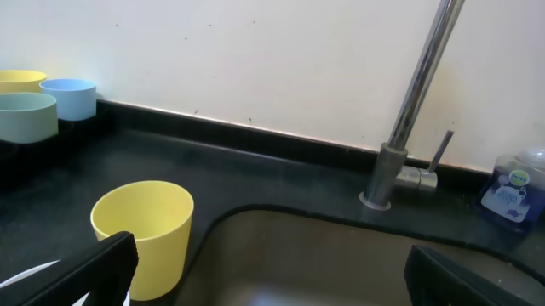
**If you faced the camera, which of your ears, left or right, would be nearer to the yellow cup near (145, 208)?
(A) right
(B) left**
A

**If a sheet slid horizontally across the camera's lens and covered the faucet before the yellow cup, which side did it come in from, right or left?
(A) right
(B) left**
A

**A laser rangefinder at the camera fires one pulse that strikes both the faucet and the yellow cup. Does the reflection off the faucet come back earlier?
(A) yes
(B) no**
B

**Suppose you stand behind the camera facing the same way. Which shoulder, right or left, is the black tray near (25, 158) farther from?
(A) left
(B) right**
B

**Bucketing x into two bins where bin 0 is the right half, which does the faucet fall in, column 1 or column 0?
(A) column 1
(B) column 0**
B

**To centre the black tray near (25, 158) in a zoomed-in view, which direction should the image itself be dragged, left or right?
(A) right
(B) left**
A

